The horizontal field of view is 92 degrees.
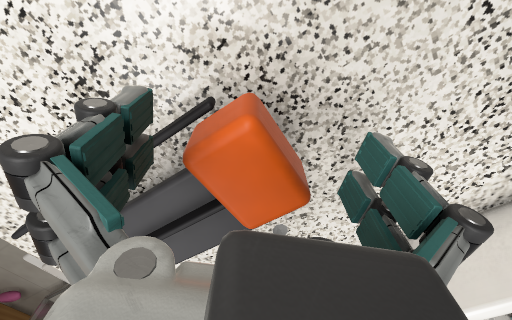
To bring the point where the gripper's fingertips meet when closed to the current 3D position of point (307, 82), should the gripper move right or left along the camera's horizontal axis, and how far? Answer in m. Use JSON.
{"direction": "right", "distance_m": 0.043}

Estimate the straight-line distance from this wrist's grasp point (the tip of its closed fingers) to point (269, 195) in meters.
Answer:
0.031

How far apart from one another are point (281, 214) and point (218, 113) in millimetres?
78

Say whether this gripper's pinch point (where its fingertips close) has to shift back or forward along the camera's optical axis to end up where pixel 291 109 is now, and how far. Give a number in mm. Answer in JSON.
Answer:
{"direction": "forward", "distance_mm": 75}

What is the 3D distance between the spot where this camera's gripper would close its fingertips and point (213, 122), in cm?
3.1

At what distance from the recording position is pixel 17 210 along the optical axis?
11.49 inches

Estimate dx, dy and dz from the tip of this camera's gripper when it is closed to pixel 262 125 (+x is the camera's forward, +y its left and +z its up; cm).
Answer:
(-1.4, -0.3, 1.1)

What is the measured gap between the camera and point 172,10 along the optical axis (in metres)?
0.183

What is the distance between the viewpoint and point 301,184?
0.510 feet

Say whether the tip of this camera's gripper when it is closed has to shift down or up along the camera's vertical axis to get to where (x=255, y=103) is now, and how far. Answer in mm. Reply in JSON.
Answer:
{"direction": "up", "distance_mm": 26}

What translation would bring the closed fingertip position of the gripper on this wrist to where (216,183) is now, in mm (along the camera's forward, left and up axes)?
(1, 24, -22)

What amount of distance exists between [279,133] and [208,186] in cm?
5.8

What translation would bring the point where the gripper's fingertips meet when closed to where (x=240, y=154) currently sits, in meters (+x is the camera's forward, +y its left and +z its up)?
(-0.011, 0.009, -0.005)

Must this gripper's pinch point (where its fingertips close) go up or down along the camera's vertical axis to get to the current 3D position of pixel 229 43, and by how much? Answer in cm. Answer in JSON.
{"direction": "up", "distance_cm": 8.3}

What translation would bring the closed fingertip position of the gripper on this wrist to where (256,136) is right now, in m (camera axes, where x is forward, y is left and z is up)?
(-0.016, 0.000, 0.005)

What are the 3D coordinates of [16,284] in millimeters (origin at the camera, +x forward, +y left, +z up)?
(1938, 1862, -968)

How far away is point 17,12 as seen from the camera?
18.3 centimetres

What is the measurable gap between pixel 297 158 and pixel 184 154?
0.081 meters

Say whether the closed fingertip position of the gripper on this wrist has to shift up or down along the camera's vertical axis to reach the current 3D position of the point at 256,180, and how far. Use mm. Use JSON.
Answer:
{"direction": "down", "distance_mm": 20}

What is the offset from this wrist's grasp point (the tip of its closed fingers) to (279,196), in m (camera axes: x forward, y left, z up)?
(0.006, -0.014, -0.031)
